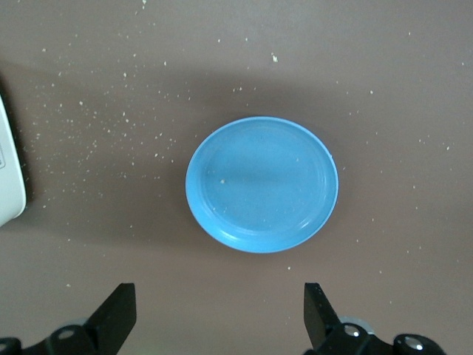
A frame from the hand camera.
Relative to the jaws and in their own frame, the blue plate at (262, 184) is 1.7 inches right, 1.5 inches up and 9.1 inches forward.
